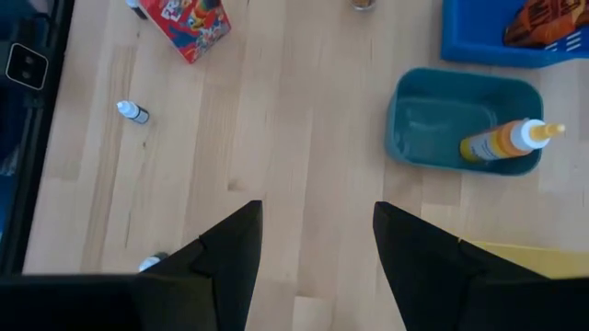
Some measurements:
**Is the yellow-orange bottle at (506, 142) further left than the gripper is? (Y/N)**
N

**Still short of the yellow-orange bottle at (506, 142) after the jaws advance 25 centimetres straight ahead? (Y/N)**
N

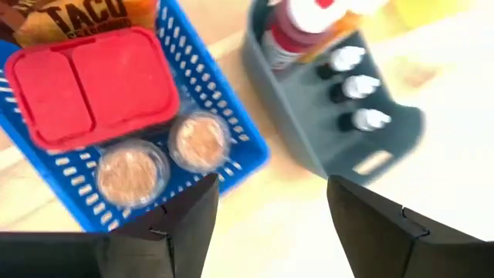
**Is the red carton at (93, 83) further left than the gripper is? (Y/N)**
Y

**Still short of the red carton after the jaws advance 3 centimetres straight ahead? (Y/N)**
N

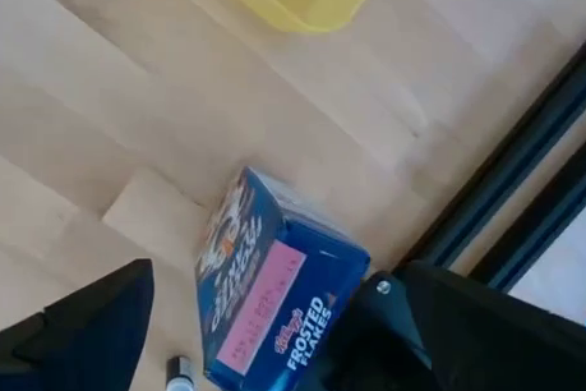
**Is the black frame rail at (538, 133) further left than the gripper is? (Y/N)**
N

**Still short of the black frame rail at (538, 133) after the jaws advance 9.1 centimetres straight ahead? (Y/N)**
Y

